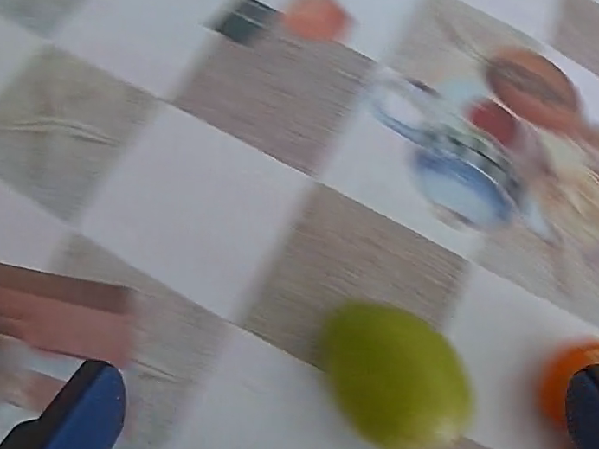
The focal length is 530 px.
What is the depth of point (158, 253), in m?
0.175
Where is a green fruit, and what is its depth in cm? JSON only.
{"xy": [401, 386], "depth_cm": 14.1}
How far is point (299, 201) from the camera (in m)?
0.193
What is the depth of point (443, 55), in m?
0.231
